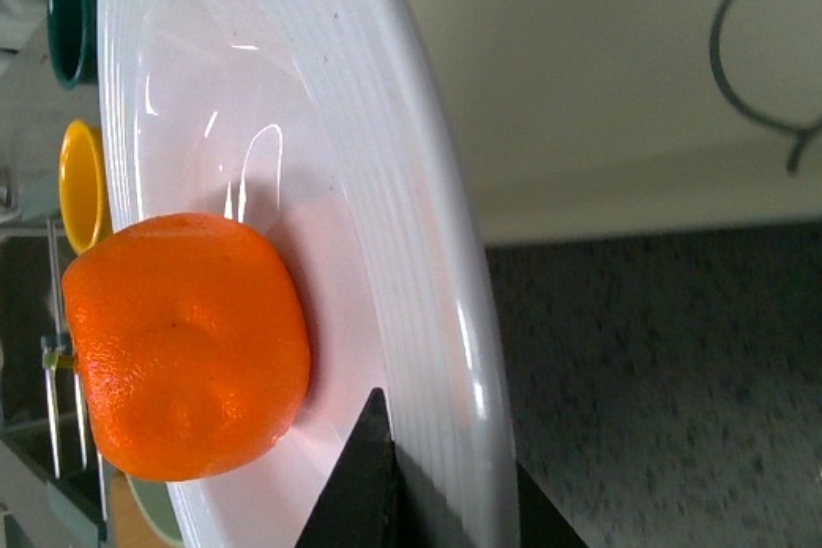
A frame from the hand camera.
Which side of the image should the orange at column 182, row 307 move toward to become horizontally centred?

right

Toward the plate at column 270, row 101 in the image: is the orange at column 182, row 307 moved up or down?

up

Is the orange at column 182, row 307 less than 4 inches wide?

yep

If we moved the plate at column 270, row 101 instead of the camera, which way sideways would it need to go to be horizontally centred in the photo?

right

